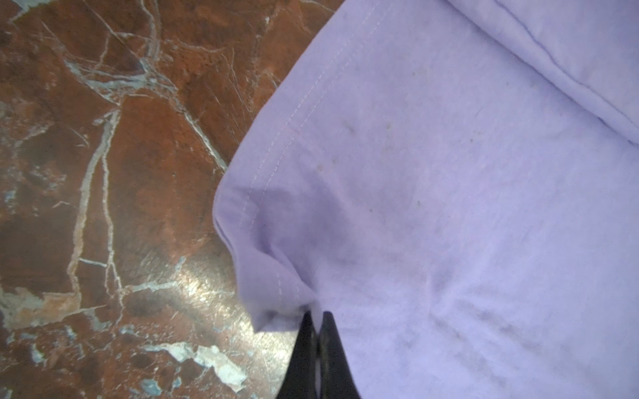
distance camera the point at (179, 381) 12.1 cm
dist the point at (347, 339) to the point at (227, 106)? 13.5 cm
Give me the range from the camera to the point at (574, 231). 13.6 cm
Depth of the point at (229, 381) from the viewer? 12.4 cm
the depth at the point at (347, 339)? 12.6 cm
